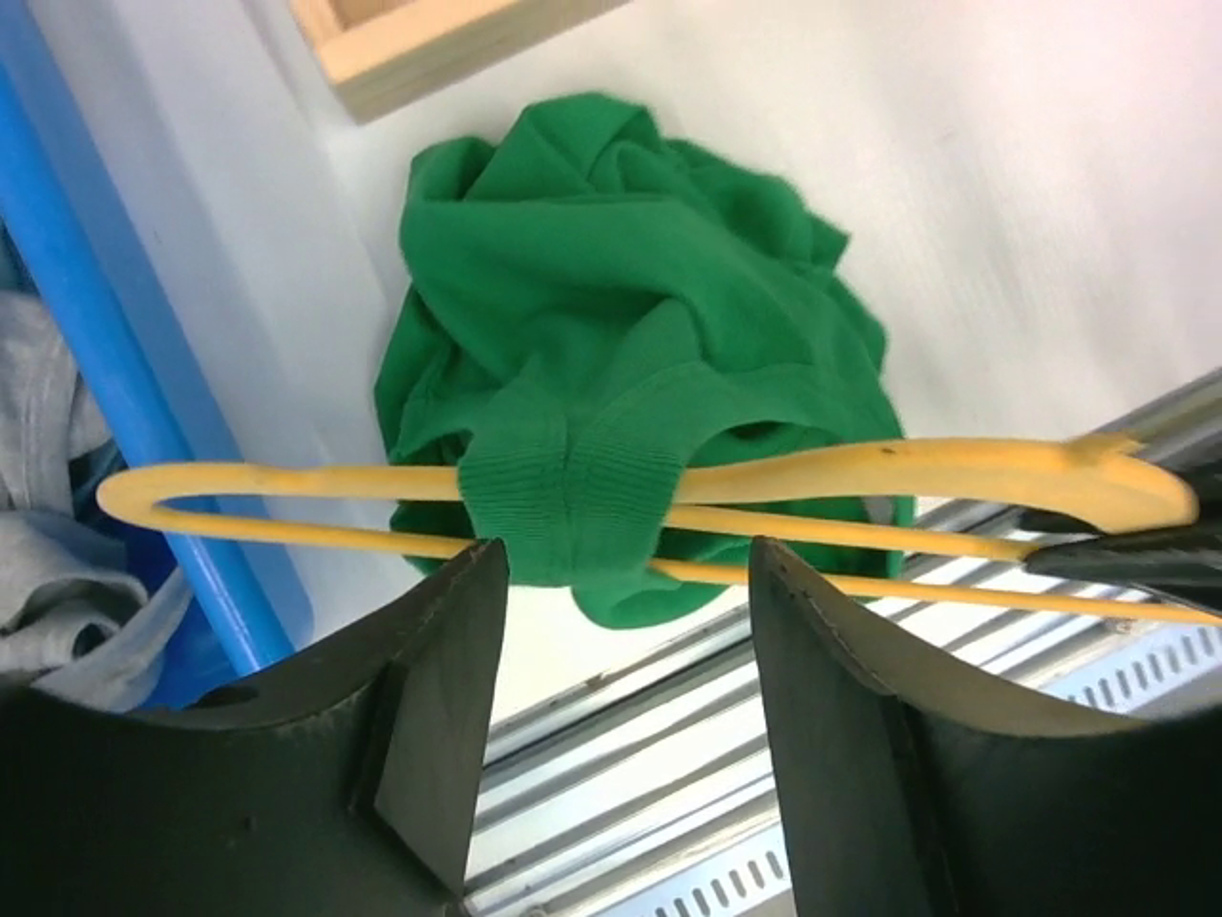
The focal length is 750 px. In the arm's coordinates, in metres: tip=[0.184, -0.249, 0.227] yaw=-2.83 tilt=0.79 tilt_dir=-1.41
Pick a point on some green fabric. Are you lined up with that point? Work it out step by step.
Green fabric: at (634, 258)
Where the gripper would land if lowered vertically: (610, 531)
Error right in the picture ≈ 0.021 m
Error up in the picture ≈ 0.081 m
Picture right, in the arm's axes = (cos(yaw), sin(yaw)) = (cos(-2.83), sin(-2.83)) = (-0.952, -0.307)
Picture up, in the arm's axes = (-sin(yaw), cos(yaw)) = (0.307, -0.952)
Move = error right * picture right + error up * picture up = 0.021 * (-0.952, -0.307) + 0.081 * (0.307, -0.952) = (0.005, -0.084) m
Goal = tip + move = (0.184, -0.249) + (0.005, -0.084) = (0.189, -0.333) m
Distance to move = sqrt(0.005^2 + (-0.084)^2) = 0.084 m
Lined up (within 0.02 m)? 0.084 >= 0.02, so no
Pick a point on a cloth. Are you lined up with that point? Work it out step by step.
Cloth: at (69, 600)
Where the gripper would land if lowered vertically: (610, 531)
Error right in the picture ≈ -0.195 m
Error up in the picture ≈ -0.044 m
Picture right, in the arm's axes = (cos(yaw), sin(yaw)) = (cos(-2.83), sin(-2.83)) = (-0.952, -0.307)
Picture up, in the arm's axes = (-sin(yaw), cos(yaw)) = (0.307, -0.952)
Move = error right * picture right + error up * picture up = -0.195 * (-0.952, -0.307) + (-0.044) * (0.307, -0.952) = (0.172, 0.102) m
Goal = tip + move = (0.184, -0.249) + (0.172, 0.102) = (0.356, -0.147) m
Distance to move = sqrt(0.172^2 + 0.102^2) = 0.200 m
Lined up (within 0.02 m)? 0.200 >= 0.02, so no
